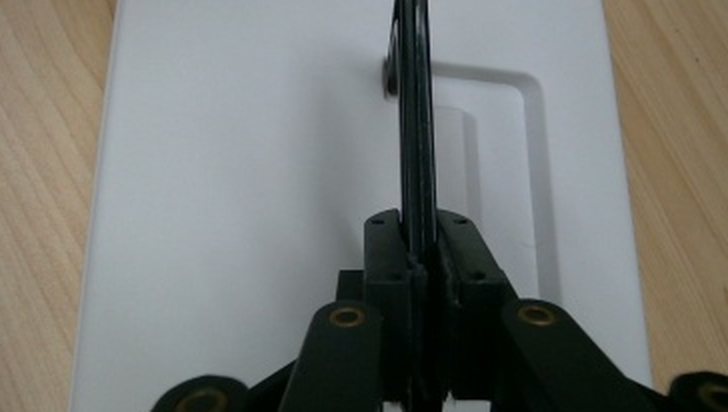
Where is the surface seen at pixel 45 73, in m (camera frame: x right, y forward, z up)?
(-0.109, 0.152, 0.045)

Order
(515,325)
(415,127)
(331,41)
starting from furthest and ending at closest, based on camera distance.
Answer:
1. (331,41)
2. (415,127)
3. (515,325)

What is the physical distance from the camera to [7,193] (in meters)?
0.142

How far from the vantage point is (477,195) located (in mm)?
148

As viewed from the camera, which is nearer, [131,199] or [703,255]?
[131,199]

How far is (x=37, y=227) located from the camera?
0.465 ft

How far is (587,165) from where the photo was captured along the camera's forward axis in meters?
0.155

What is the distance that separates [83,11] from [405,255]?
153 mm

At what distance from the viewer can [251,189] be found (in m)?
0.131

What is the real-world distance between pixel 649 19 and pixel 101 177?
0.247m

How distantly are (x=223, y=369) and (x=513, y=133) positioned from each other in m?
0.123

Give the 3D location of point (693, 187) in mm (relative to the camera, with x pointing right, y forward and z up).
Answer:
(152, 194, 9)

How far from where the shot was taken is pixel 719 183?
0.197 m

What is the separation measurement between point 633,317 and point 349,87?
125 mm

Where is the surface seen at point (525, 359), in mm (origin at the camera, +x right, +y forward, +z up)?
(23, 60, -22)

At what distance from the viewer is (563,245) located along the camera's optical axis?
146 mm

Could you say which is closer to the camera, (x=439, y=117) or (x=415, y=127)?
(x=415, y=127)

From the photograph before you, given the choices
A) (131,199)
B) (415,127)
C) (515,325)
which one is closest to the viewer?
(515,325)

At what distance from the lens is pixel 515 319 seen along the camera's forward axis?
0.069m

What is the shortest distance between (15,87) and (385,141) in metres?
0.125

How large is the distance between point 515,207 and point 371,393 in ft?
0.364

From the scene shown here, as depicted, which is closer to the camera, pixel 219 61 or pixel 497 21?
pixel 219 61

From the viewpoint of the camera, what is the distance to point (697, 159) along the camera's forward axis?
0.198 m
